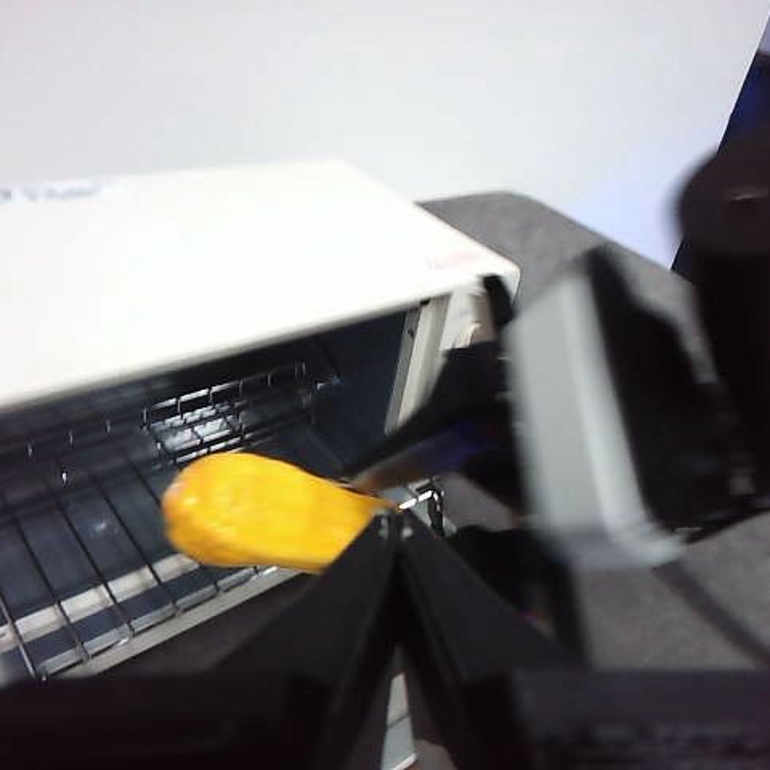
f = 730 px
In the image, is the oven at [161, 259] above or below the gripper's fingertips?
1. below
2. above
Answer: 2
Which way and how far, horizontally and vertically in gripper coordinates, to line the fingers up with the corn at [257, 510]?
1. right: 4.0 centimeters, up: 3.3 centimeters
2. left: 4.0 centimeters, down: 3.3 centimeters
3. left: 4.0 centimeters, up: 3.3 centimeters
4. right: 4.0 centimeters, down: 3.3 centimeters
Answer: 2
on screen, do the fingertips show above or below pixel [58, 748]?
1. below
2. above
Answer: 2
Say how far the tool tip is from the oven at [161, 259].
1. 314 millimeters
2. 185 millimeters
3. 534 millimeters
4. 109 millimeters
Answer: 1
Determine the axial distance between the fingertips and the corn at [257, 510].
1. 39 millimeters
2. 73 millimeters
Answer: 2
